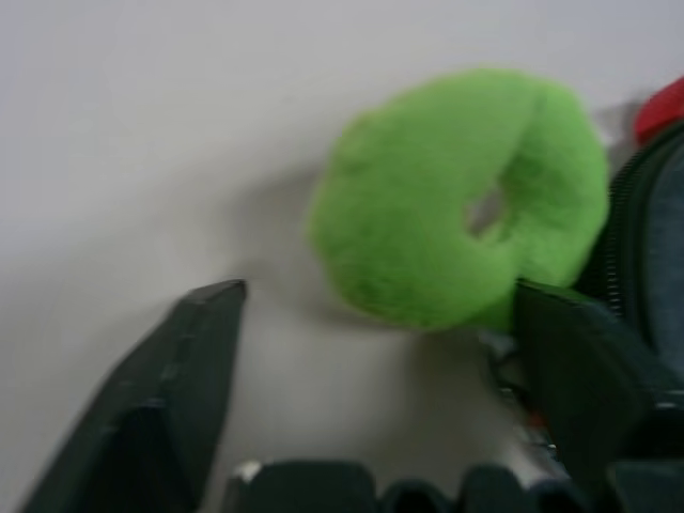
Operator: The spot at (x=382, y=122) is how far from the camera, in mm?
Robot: Approximately 80 mm
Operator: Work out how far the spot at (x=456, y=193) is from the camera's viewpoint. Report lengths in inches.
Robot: Approximately 3.3 in
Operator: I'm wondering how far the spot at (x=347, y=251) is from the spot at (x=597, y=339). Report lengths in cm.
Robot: Approximately 4.6 cm
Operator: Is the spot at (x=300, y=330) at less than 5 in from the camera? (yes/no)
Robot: Yes
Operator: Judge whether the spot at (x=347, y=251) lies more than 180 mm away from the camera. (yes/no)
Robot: No
